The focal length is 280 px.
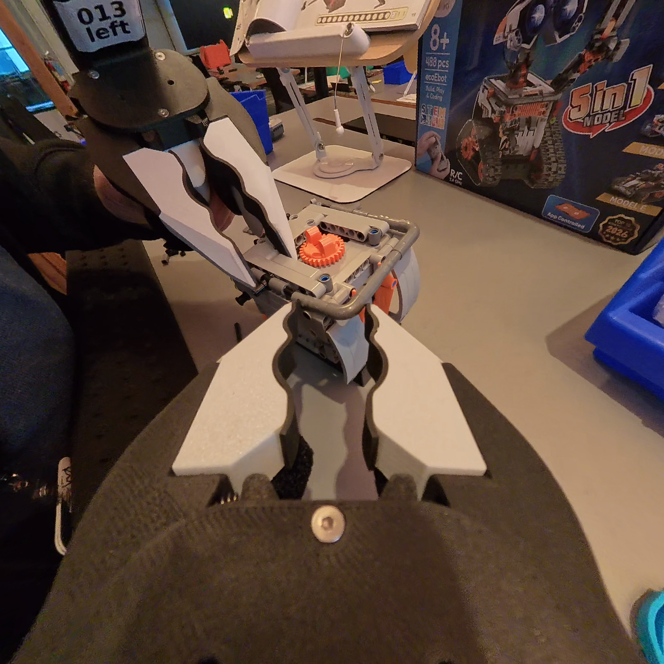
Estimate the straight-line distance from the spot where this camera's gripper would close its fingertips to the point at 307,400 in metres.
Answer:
0.10

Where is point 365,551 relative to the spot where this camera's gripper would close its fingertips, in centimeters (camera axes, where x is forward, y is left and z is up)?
(-10.6, -0.5, -5.1)

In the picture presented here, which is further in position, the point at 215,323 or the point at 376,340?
the point at 215,323

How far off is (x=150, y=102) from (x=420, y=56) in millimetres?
368

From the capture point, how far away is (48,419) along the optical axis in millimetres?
200

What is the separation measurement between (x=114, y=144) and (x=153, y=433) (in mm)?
179

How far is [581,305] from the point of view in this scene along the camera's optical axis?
24.6 centimetres

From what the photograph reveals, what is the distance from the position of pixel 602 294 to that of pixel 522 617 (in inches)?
12.21

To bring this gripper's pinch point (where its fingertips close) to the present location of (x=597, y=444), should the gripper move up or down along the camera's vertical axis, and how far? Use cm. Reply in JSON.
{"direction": "down", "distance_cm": 8.6}

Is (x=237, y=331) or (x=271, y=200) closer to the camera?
(x=271, y=200)

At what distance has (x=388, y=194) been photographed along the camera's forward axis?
423 millimetres

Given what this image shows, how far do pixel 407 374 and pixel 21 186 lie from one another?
383 mm

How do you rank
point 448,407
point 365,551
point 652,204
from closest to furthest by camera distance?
point 365,551 → point 448,407 → point 652,204

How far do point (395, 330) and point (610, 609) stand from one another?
0.268 ft

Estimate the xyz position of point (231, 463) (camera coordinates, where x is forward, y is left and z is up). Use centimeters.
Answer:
(6.3, 2.3, -3.0)

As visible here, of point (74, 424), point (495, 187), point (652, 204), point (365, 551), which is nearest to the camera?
point (365, 551)

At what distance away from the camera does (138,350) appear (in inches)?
10.27

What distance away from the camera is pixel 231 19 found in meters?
4.37

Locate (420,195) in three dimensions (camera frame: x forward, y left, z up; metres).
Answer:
(0.407, -0.129, 0.199)

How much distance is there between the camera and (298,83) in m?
2.79

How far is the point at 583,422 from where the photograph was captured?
0.19m

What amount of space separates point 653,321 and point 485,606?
0.918ft

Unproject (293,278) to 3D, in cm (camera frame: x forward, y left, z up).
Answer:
(15.9, 2.2, 3.0)

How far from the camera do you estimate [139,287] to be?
0.33 metres

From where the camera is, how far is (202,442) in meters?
0.07

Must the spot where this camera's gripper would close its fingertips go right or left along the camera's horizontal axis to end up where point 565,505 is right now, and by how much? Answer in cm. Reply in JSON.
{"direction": "right", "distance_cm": 4.7}

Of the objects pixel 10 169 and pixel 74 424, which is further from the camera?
pixel 10 169
